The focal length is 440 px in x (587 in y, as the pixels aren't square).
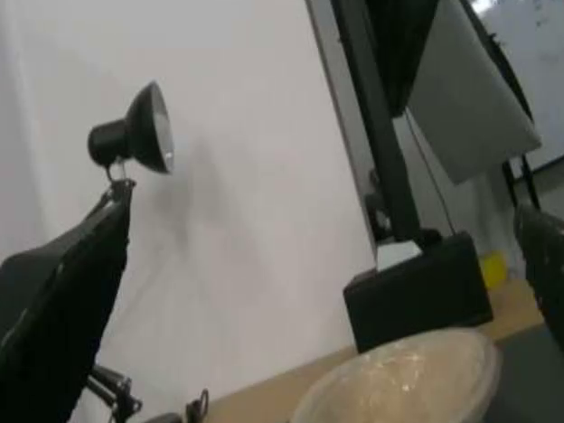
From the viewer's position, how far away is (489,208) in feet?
8.96

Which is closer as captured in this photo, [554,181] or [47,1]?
[47,1]

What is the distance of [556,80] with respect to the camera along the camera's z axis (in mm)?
2391

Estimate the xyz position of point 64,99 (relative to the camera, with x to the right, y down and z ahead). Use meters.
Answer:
(-0.509, -0.195, 1.002)

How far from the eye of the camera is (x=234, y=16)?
89.4cm

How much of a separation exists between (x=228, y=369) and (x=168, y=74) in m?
0.49

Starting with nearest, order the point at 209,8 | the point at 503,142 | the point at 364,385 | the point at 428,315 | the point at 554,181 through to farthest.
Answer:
the point at 364,385
the point at 428,315
the point at 209,8
the point at 503,142
the point at 554,181

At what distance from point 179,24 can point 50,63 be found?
340mm

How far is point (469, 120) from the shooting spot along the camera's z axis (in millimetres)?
1801

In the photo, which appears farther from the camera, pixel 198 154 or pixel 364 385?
pixel 198 154

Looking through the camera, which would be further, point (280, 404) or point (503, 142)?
point (503, 142)

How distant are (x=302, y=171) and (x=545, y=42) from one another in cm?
216.3

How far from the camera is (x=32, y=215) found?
1.02m

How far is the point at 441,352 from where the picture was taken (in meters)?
0.39

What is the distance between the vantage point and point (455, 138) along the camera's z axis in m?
1.91

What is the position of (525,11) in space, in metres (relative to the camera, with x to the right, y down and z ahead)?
(1.349, -0.833, 2.416)

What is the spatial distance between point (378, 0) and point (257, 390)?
0.67 metres

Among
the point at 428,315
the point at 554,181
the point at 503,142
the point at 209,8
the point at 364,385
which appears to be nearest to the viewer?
the point at 364,385

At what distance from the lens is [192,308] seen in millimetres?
944

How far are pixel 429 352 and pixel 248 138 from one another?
58.0 centimetres

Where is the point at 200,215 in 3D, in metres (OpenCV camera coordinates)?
(-0.176, 0.007, 0.933)

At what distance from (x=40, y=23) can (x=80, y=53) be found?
0.425 feet

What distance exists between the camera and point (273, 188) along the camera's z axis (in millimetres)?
893
